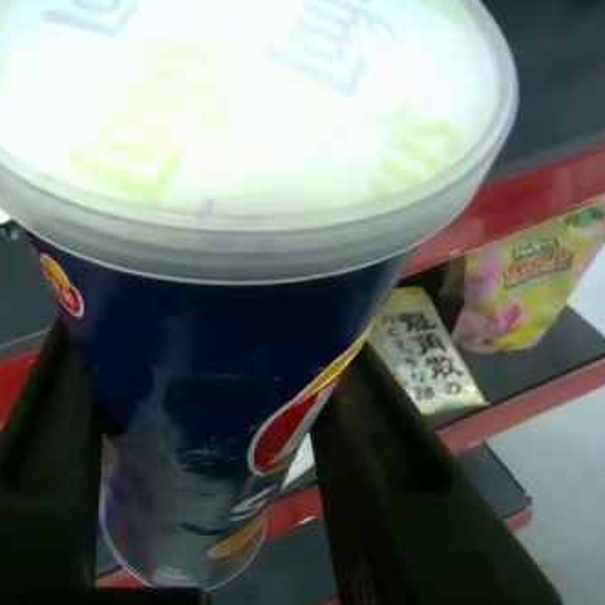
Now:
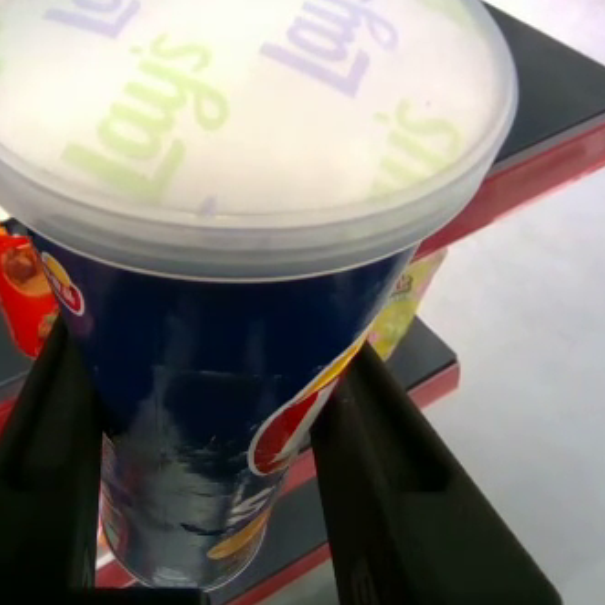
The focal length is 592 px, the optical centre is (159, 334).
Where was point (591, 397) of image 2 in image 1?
out of view
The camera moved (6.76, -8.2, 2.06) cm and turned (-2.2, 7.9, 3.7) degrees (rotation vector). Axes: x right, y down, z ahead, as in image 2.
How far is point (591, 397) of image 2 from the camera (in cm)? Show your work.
In image 1: out of view, so can't triangulate
Estimated depth ≈ 136.4 cm
